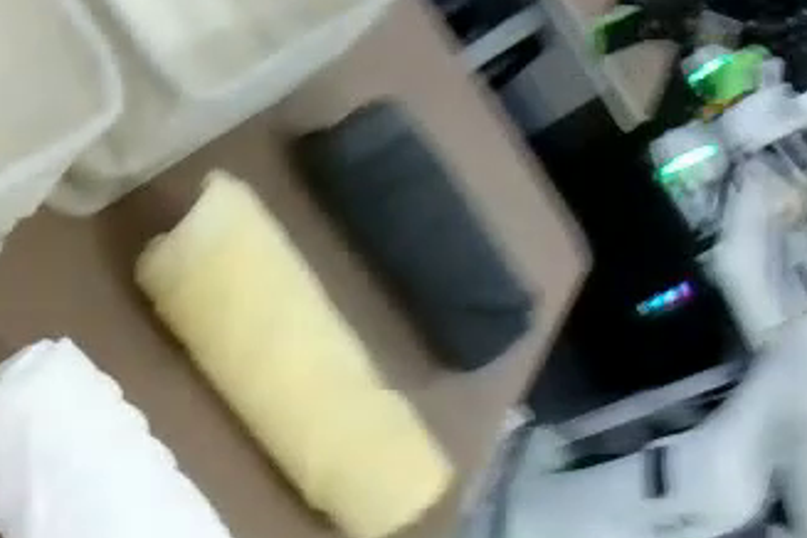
Q: If the white towel seen at 67,472 gets towed away from the middle of the image, which side goes first, left or right?
A: left
Q: Reading the photo left to right like a line of English text, do you come to the pale yellow towel seen at 225,280 before or after the photo's centre?
A: before
